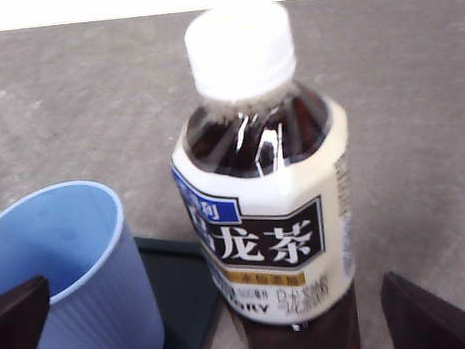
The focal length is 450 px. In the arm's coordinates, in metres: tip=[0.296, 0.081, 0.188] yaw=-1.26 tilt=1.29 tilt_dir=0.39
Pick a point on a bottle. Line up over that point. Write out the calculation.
Bottle: pixel (259, 168)
Going straight down, the gripper lands: below the picture
Offset right in the picture ≈ 0.016 m
Offset up in the picture ≈ 0.028 m
Picture right, in the arm's axes = (cos(yaw), sin(yaw)) = (cos(-1.26), sin(-1.26)) = (0.306, -0.952)
Picture up, in the arm's axes = (-sin(yaw), cos(yaw)) = (0.952, 0.306)
Move = offset right × picture right + offset up × picture up = 0.016 × (0.306, -0.952) + 0.028 × (0.952, 0.306) = (0.032, -0.007) m
Target = tip + move = (0.296, 0.081) + (0.032, -0.007) = (0.328, 0.074) m
Distance to move = √(0.032² + (-0.007)²) = 0.033 m
Already lined up (within 0.02 m)? 0.033 ≥ 0.02, so no
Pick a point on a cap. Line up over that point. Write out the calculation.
Cap: pixel (239, 45)
Going straight down, the gripper lands: below the picture
Offset right in the picture ≈ 0.019 m
Offset up in the picture ≈ 0.034 m
Picture right, in the arm's axes = (cos(yaw), sin(yaw)) = (cos(-1.26), sin(-1.26)) = (0.306, -0.952)
Picture up, in the arm's axes = (-sin(yaw), cos(yaw)) = (0.952, 0.306)
Move = offset right × picture right + offset up × picture up = 0.019 × (0.306, -0.952) + 0.034 × (0.952, 0.306) = (0.038, -0.008) m
Target = tip + move = (0.296, 0.081) + (0.038, -0.008) = (0.334, 0.073) m
Distance to move = √(0.038² + (-0.008)²) = 0.039 m
Already lined up (within 0.02 m)? 0.039 ≥ 0.02, so no
